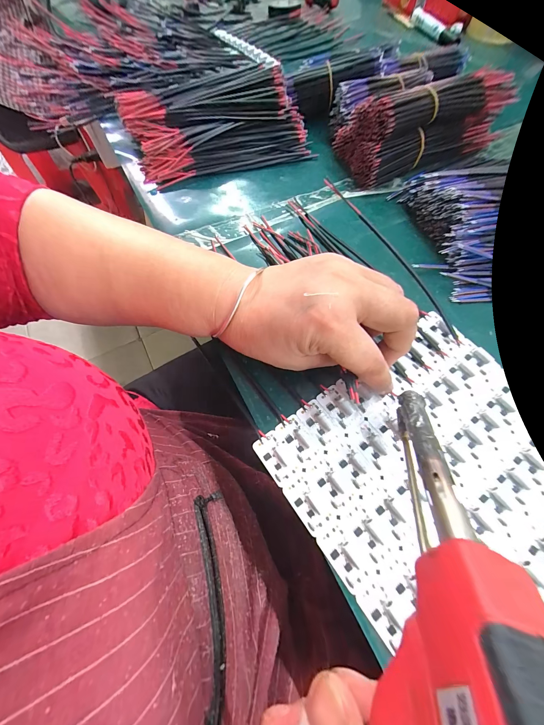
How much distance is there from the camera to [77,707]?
89 millimetres

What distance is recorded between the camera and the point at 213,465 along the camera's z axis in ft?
0.897

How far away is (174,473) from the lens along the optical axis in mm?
215

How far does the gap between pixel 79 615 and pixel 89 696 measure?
0.080ft

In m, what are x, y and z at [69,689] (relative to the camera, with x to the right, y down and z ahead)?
(-0.069, 0.111, 0.090)

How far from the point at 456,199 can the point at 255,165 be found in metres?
0.237

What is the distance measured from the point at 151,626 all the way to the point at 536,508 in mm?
235

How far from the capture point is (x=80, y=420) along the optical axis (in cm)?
13.3

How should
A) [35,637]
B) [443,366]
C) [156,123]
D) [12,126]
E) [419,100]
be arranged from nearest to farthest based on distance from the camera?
1. [35,637]
2. [443,366]
3. [419,100]
4. [156,123]
5. [12,126]

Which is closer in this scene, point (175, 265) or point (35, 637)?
point (35, 637)

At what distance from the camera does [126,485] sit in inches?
5.53

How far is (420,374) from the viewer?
0.214 metres

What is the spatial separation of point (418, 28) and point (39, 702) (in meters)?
0.932

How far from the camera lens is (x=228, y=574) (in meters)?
0.208

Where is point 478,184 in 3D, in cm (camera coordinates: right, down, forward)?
(19.8, -17.1, 25.4)

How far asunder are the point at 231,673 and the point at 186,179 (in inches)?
18.33

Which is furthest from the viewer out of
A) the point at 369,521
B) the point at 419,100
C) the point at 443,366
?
the point at 419,100

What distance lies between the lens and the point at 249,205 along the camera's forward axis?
31.2 centimetres

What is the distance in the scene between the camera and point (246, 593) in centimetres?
22.9

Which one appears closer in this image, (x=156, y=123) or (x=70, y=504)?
(x=70, y=504)

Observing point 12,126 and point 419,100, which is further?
point 12,126

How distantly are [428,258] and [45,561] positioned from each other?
13.58 inches

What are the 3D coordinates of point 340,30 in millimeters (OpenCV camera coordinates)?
(132, -640, 509)
